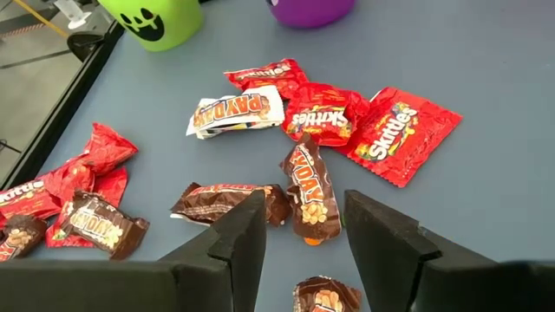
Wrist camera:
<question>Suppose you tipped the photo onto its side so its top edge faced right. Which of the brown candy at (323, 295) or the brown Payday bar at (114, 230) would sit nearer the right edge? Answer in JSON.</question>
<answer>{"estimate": "the brown Payday bar"}</answer>
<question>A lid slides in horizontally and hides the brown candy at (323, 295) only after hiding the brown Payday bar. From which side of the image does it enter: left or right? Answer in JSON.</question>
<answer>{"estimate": "left"}</answer>
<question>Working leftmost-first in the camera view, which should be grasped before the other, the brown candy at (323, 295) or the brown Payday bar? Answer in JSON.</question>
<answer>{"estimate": "the brown Payday bar"}</answer>
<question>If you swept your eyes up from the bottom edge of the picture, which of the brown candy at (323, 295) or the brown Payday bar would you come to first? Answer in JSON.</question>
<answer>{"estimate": "the brown candy"}</answer>
